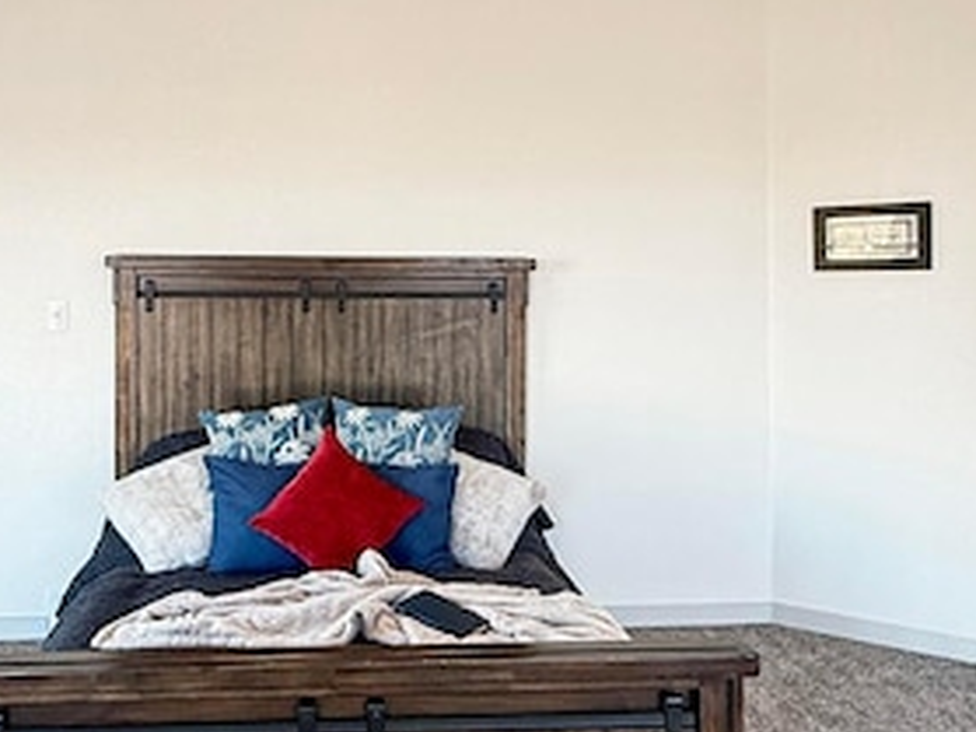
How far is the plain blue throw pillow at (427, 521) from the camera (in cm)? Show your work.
Edges: (421, 465), (422, 574)
True span ≈ 35.7 cm
Span in the image = √((422 - 421)² + (574 - 465)²) = 109 px
Focal length ≈ 1170 px
Distance = focal length × true span / span in the image = 1170 × 35.7 / 109 = 383.2 cm
